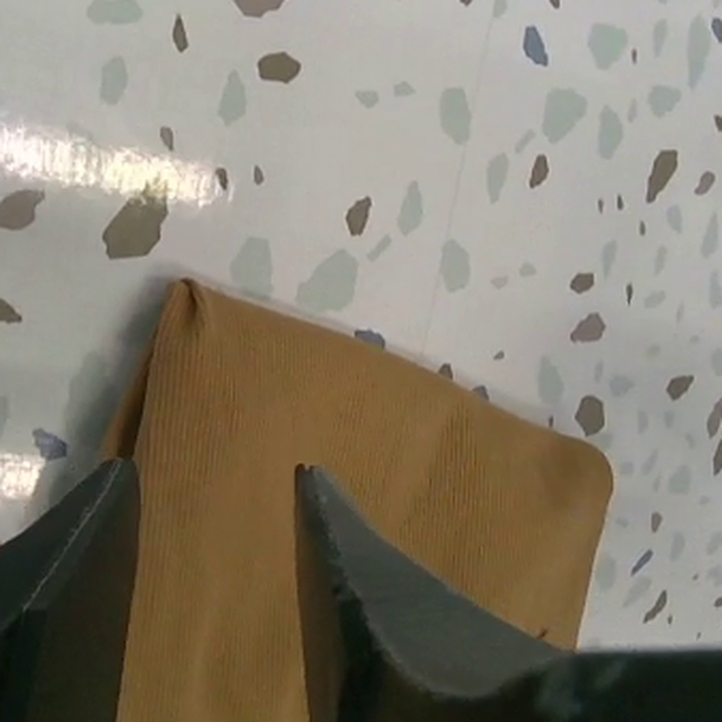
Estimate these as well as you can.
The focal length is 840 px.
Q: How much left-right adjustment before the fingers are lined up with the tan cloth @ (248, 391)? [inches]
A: Roughly 0.2 in right for the tan cloth @ (248, 391).
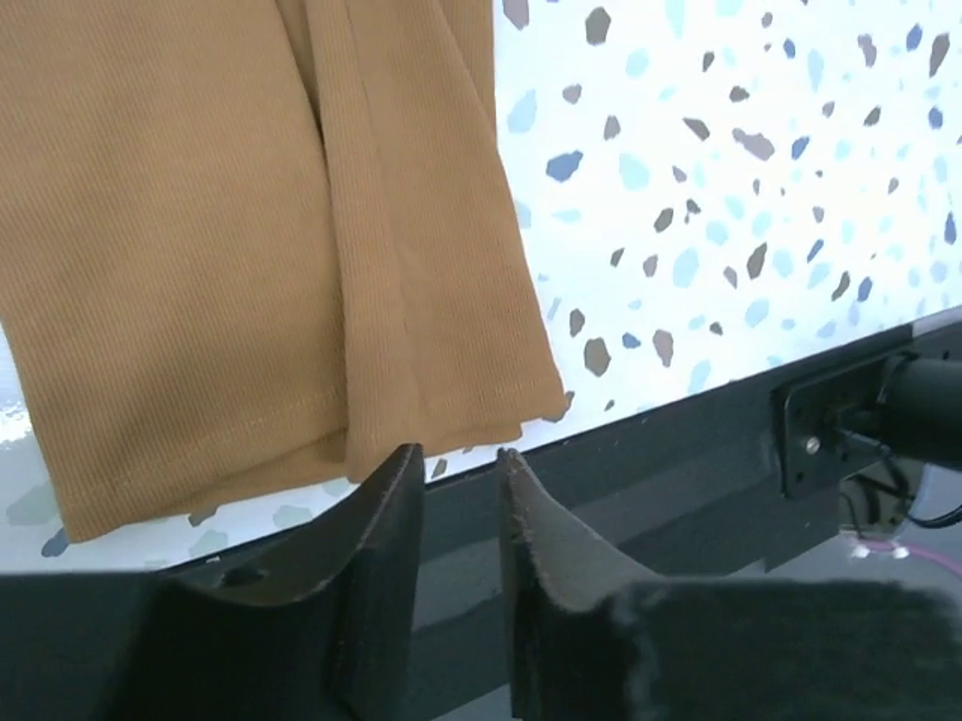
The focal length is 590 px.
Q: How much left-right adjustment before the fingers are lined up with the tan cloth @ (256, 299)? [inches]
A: Roughly 2.9 in left for the tan cloth @ (256, 299).
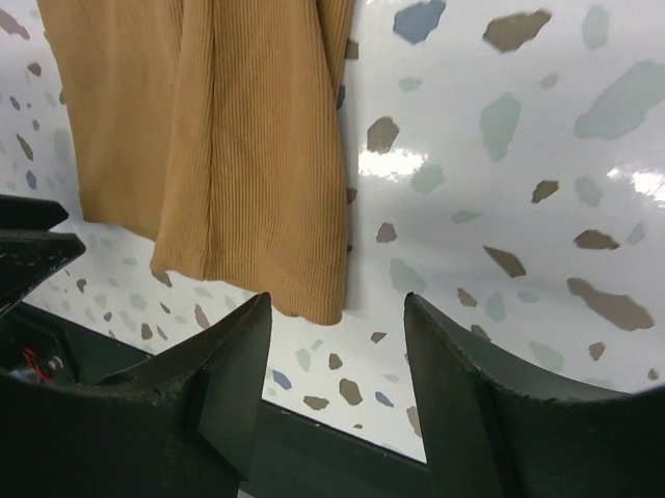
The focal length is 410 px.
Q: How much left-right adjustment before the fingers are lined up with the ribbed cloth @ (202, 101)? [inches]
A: Roughly 2.3 in left for the ribbed cloth @ (202, 101).
